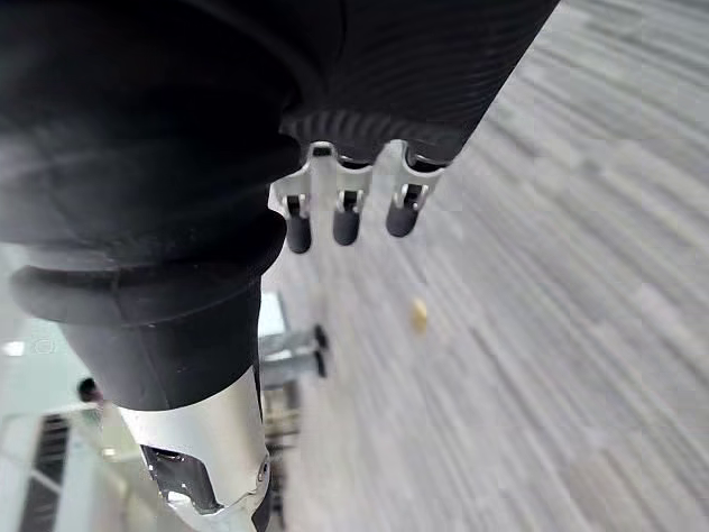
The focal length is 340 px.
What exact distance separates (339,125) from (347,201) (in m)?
0.086

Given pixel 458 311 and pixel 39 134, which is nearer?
pixel 39 134

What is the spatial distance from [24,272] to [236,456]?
0.066 meters

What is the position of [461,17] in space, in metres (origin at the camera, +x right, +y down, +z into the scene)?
(0.016, -0.036, 0.051)

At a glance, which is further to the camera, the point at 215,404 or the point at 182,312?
the point at 215,404

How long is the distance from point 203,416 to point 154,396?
1.3 cm

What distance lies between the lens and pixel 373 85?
6.0cm

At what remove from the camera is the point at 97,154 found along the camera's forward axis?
0.039 metres

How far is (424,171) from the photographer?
130mm

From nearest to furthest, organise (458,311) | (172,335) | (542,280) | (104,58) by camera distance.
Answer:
(104,58), (172,335), (542,280), (458,311)

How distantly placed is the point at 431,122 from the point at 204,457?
94 mm

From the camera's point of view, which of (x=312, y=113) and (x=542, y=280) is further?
(x=542, y=280)

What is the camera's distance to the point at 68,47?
33 mm

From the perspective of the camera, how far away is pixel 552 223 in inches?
31.35

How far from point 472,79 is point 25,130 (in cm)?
6.5

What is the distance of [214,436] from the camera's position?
0.079m

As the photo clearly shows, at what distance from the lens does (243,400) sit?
3.22 inches

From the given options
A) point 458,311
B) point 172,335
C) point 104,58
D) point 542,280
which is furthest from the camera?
point 458,311

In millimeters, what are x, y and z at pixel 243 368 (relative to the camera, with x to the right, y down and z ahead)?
(-25, 23, 75)

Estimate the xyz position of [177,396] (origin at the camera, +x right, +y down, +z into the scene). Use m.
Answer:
(-0.037, 0.027, 0.069)

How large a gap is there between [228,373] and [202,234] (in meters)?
0.036

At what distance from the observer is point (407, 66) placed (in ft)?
0.186

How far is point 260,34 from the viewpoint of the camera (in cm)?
4.1
